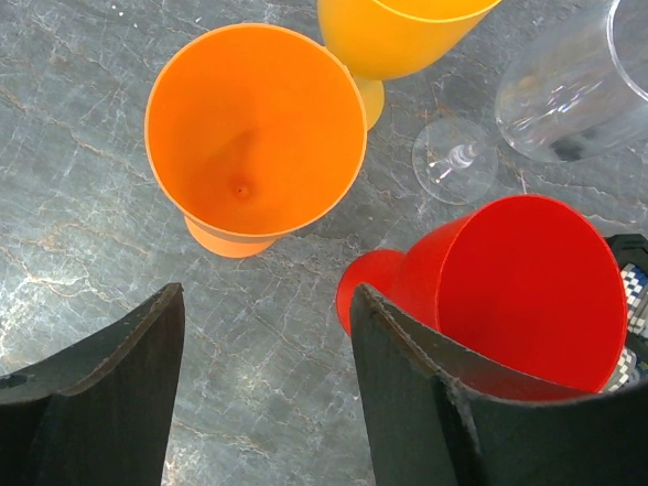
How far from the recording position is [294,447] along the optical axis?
32.6cm

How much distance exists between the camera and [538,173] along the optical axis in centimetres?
39.2

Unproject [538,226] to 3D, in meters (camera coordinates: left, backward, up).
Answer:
(-0.089, -0.211, 0.007)

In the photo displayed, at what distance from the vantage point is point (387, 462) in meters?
0.108

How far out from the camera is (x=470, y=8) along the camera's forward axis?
23.6 cm

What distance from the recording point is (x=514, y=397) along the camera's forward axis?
0.067 m

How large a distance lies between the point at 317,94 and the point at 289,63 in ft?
0.058

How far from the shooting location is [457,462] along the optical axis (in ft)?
0.224

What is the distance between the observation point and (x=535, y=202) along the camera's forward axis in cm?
20.1

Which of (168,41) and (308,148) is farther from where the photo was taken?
(168,41)

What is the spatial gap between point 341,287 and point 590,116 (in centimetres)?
18.4

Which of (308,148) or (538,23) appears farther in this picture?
(538,23)

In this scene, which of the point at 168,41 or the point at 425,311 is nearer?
the point at 425,311

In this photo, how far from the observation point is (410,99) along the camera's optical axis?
14.72 inches

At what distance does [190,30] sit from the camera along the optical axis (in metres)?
0.340

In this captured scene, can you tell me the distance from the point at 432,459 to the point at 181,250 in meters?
0.272

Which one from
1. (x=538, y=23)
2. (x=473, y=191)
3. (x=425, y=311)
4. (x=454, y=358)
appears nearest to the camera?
(x=454, y=358)

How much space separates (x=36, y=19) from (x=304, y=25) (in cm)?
19.5

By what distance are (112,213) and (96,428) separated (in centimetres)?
27.1

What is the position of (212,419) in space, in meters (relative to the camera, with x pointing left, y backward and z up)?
(0.076, -0.316, -0.119)

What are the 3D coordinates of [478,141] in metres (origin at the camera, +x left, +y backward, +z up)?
(-0.118, -0.381, 0.078)

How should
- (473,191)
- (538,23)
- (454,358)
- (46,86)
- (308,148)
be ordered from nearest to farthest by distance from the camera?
1. (454,358)
2. (308,148)
3. (46,86)
4. (473,191)
5. (538,23)

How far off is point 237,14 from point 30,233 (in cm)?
21.7
